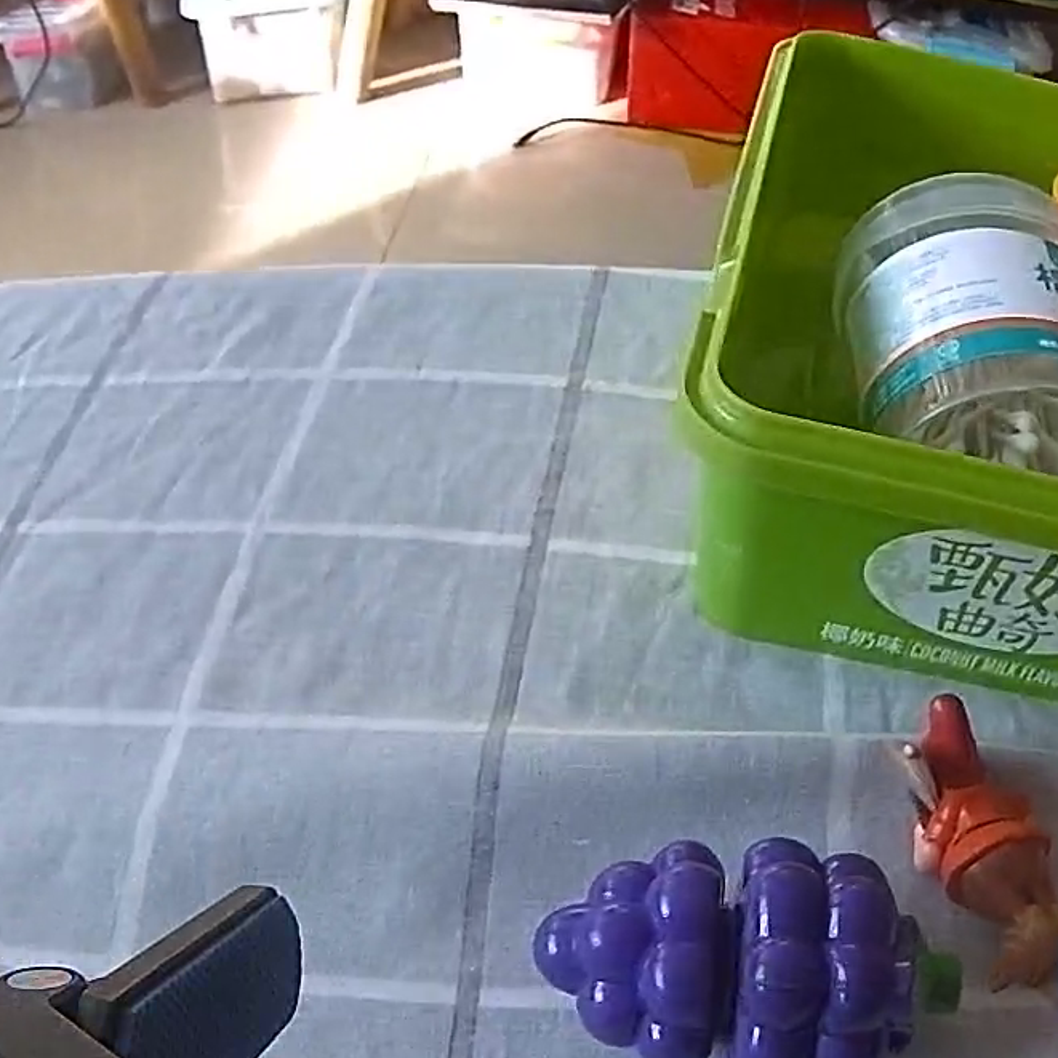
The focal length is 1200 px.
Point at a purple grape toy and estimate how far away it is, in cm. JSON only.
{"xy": [805, 972], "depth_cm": 17.8}
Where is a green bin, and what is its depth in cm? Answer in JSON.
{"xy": [841, 540], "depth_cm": 24.0}
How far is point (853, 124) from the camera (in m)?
0.364
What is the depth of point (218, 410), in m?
0.309
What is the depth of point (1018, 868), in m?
0.221
